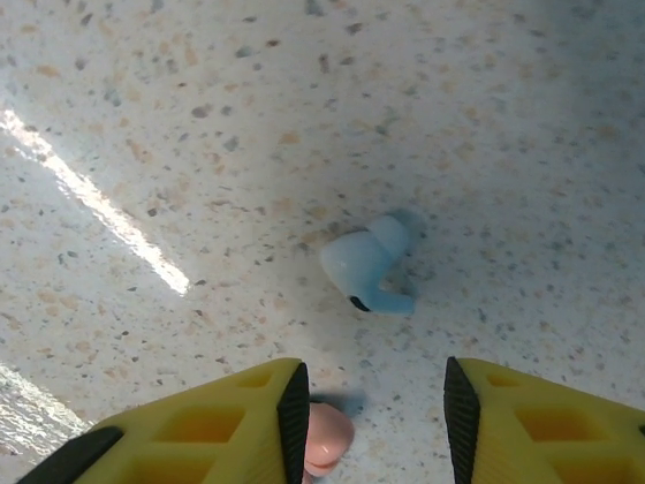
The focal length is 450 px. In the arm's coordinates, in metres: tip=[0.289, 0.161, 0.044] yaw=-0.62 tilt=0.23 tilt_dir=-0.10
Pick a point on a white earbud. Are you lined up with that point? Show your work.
White earbud: pixel (366, 272)
Where the gripper would land: (356, 313)
Offset right in the image ≈ 0.004 m
Offset up in the image ≈ 0.010 m
Image right, in the arm's axes = (cos(yaw), sin(yaw)) = (cos(-0.62), sin(-0.62)) = (0.814, -0.581)
Image up, in the arm's axes = (-sin(yaw), cos(yaw)) = (0.581, 0.814)
Move = offset right × image right + offset up × image up = 0.004 × (0.814, -0.581) + 0.010 × (0.581, 0.814) = (0.009, 0.006) m
New position = tip + move = (0.289, 0.161) + (0.009, 0.006) = (0.298, 0.167) m
Distance to move = √(0.009² + 0.006²) = 0.011 m
Lined up (within 0.02 m)? 0.011 < 0.02, so yes
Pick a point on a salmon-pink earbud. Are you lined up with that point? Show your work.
Salmon-pink earbud: pixel (326, 438)
Where the gripper would land: (356, 313)
Offset right in the image ≈ -0.009 m
Offset up in the image ≈ -0.042 m
Image right, in the arm's axes = (cos(yaw), sin(yaw)) = (cos(-0.62), sin(-0.62)) = (0.814, -0.581)
Image up, in the arm's axes = (-sin(yaw), cos(yaw)) = (0.581, 0.814)
Move = offset right × image right + offset up × image up = -0.009 × (0.814, -0.581) + (-0.042) × (0.581, 0.814) = (-0.032, -0.029) m
New position = tip + move = (0.289, 0.161) + (-0.032, -0.029) = (0.257, 0.132) m
Distance to move = √((-0.032)² + (-0.029)²) = 0.043 m
Lined up (within 0.02 m)? 0.043 ≥ 0.02, so no
